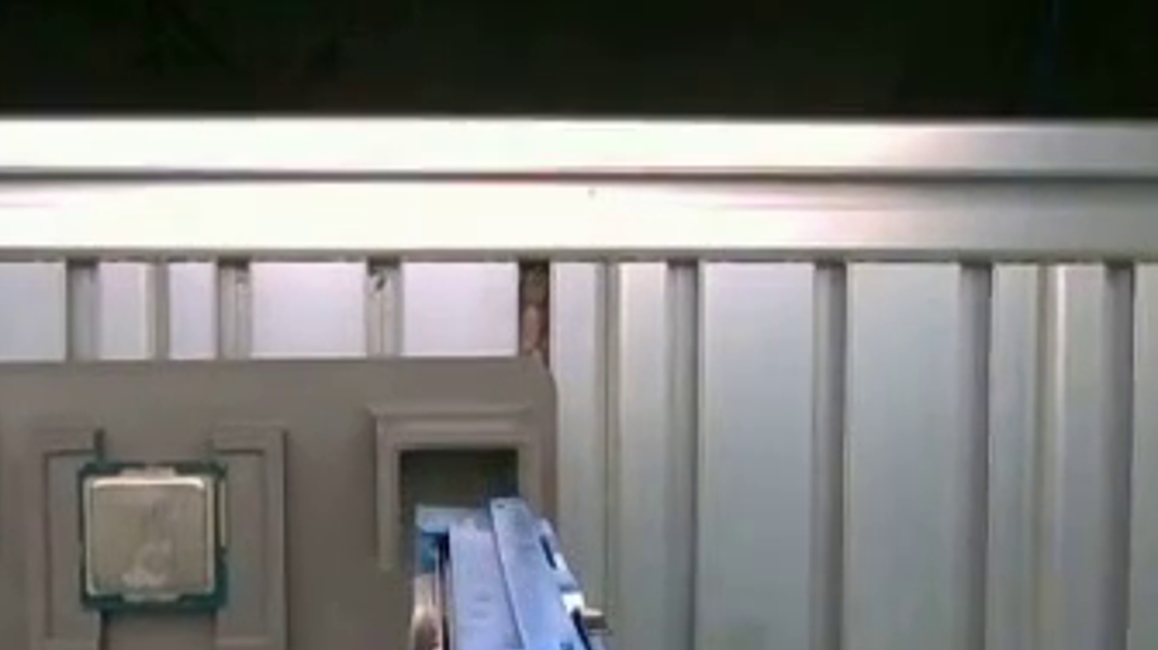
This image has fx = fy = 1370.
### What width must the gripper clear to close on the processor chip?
Around 3.5 cm

